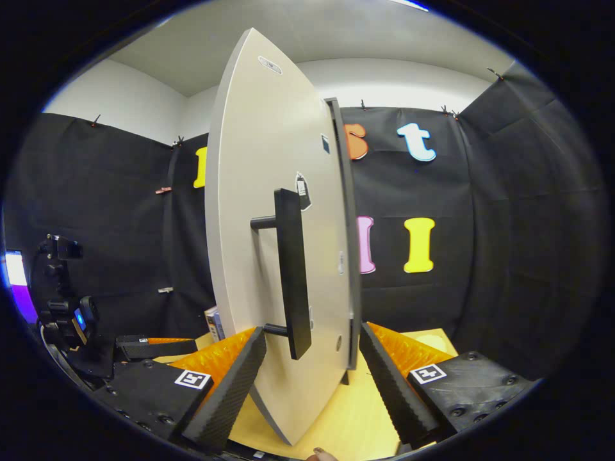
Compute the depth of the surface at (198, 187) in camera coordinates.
Close to 107.5 centimetres.

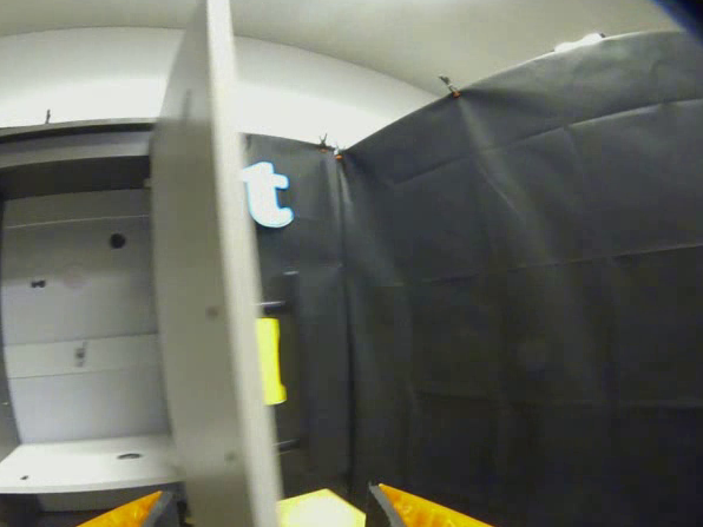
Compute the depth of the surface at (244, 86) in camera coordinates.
Close to 152.3 centimetres.

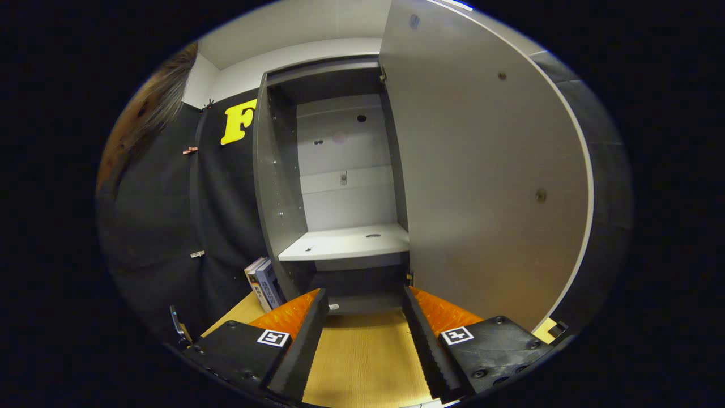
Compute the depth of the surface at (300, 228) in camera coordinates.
Close to 57.3 centimetres.

